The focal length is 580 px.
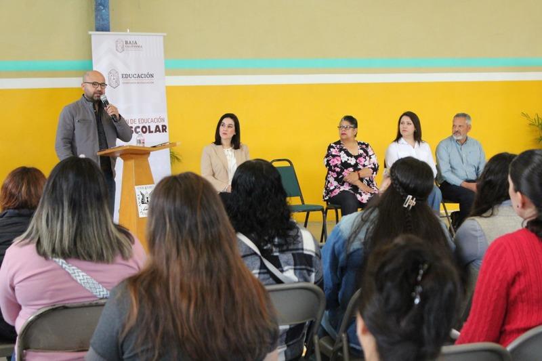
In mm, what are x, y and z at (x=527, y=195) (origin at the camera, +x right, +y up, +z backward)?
(720, -42, -1634)

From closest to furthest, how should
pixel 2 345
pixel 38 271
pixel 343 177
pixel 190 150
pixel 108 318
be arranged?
pixel 108 318 < pixel 38 271 < pixel 2 345 < pixel 343 177 < pixel 190 150

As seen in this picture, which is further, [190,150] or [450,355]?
[190,150]

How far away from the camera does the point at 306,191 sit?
270 inches

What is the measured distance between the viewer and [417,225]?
208cm

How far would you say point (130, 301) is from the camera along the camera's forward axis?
1.24 metres

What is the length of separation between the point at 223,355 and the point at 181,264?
22 cm

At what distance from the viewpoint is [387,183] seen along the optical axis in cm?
233

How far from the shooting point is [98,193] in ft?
6.06

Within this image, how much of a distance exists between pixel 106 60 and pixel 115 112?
58.9 inches

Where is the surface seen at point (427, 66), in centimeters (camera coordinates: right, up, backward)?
(187, 137, -697)

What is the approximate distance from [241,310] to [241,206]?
2.57 feet

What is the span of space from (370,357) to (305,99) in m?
5.89

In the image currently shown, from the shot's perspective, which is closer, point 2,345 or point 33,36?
point 2,345

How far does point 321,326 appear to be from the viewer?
2361mm

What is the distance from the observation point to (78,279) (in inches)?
68.6

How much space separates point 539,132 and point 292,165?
3.40 metres

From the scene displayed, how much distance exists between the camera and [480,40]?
7.03m

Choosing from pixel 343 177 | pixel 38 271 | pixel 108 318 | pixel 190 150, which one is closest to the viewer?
pixel 108 318

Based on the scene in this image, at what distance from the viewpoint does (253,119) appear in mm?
6656

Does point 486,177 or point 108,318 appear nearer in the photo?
point 108,318

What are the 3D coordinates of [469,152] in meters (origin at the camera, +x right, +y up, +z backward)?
(2.02, 0.29, -5.93)

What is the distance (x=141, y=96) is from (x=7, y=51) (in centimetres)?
148
